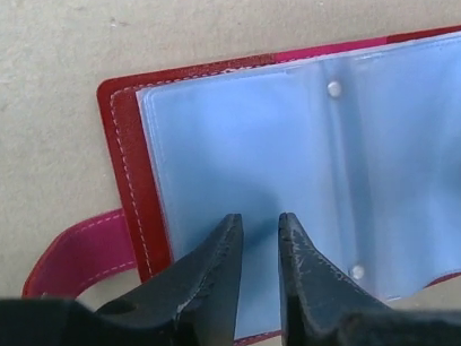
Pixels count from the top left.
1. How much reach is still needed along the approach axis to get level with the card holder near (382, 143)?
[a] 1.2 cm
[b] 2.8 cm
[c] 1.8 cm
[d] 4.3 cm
b
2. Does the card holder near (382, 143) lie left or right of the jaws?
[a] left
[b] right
b
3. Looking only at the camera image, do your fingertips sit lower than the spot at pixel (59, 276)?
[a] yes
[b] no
b
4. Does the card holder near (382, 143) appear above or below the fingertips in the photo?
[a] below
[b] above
b
